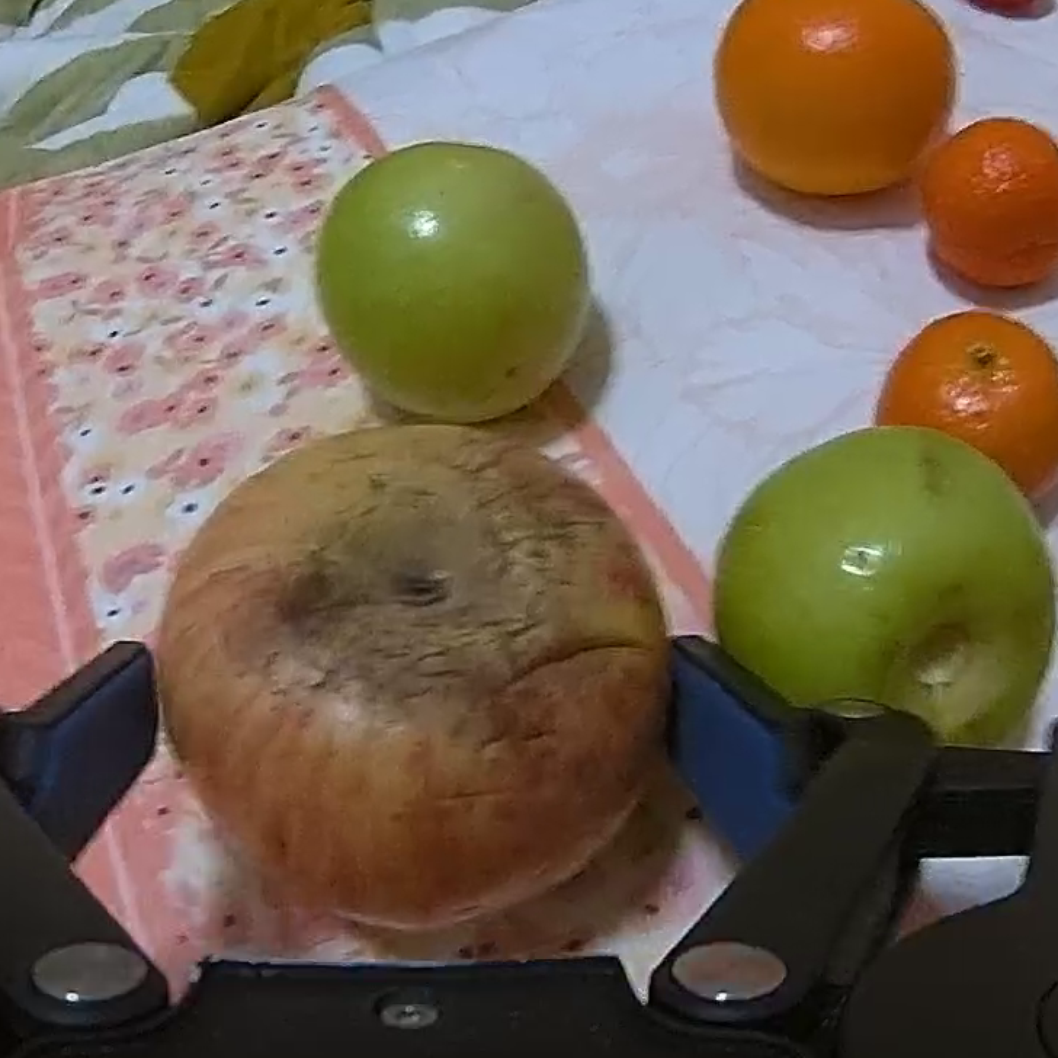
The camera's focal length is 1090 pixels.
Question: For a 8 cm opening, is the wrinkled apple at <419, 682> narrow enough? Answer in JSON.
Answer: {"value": true}

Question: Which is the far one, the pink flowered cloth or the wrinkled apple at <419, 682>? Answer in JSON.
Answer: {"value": "pink flowered cloth"}

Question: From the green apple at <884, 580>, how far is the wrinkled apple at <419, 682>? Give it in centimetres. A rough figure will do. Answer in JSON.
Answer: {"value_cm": 6}

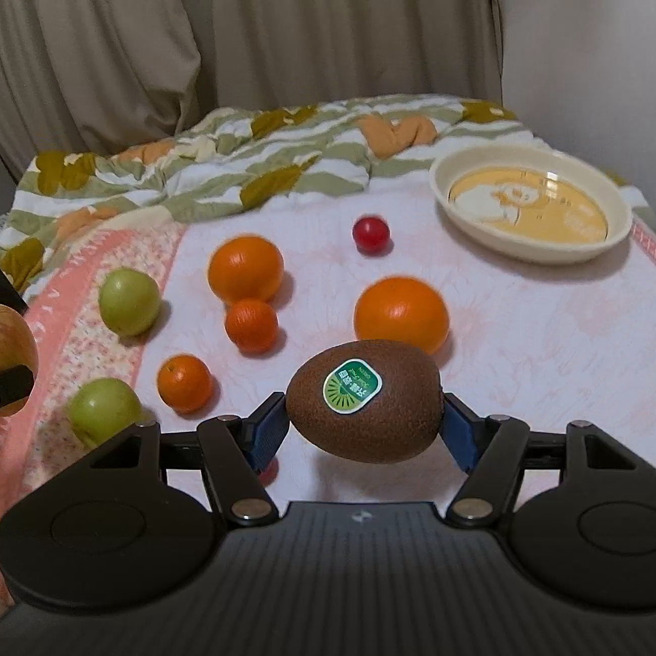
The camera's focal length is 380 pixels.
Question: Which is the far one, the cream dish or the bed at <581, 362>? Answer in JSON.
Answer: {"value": "cream dish"}

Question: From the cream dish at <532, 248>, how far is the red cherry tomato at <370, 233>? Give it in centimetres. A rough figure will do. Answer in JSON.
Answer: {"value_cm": 13}

